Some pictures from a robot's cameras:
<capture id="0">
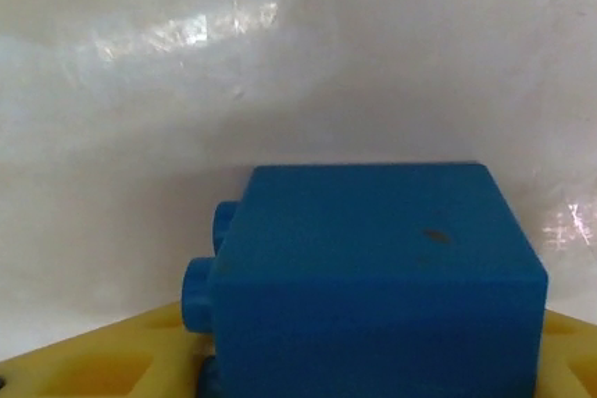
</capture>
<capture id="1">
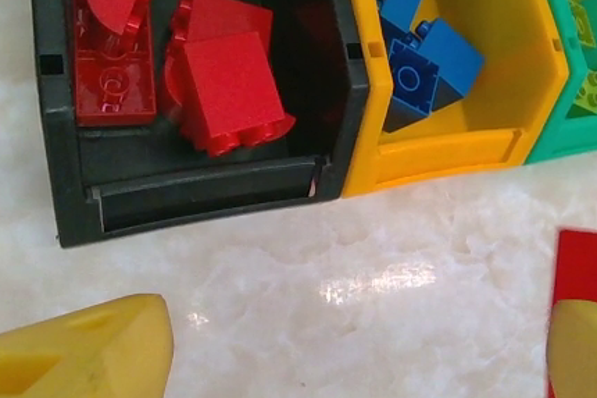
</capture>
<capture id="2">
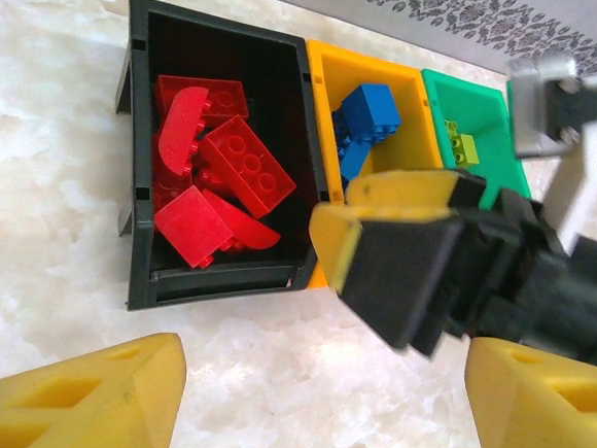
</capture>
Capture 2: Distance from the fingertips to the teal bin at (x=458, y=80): 35.9 centimetres.
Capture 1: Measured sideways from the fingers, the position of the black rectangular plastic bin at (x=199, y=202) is 6.7 centimetres to the left.
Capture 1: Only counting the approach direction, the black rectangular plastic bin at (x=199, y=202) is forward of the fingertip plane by 12.0 centimetres.
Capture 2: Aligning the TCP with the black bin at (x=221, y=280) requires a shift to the left.
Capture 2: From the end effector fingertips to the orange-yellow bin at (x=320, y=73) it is 24.3 centimetres.
